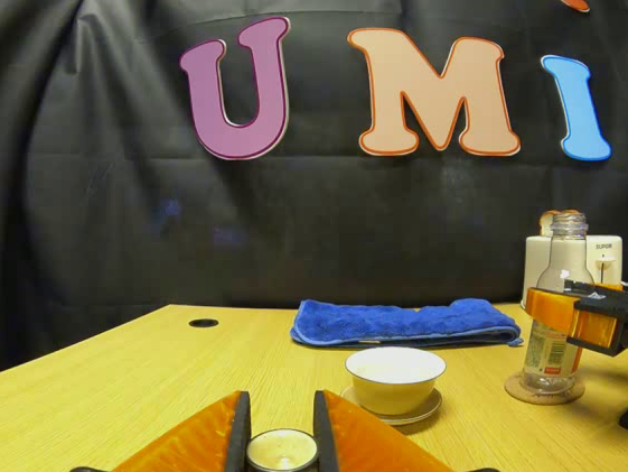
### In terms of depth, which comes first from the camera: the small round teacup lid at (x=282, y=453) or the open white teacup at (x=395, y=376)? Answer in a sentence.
The small round teacup lid is nearer.

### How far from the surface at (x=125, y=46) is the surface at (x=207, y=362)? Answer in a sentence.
It's about 0.792m.

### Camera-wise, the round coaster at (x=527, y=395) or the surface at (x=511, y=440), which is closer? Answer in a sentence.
The nearer one is the surface at (x=511, y=440).

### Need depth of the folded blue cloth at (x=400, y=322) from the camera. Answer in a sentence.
It's about 0.467m away.

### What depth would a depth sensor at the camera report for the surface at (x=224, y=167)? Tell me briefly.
About 0.685m from the camera.

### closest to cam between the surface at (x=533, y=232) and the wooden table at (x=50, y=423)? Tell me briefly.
The wooden table at (x=50, y=423), it seems.

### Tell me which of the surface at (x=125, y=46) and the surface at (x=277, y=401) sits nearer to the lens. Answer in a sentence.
The surface at (x=277, y=401) sits closer.

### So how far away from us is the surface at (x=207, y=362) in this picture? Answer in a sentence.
It's roughly 0.403m from the lens.

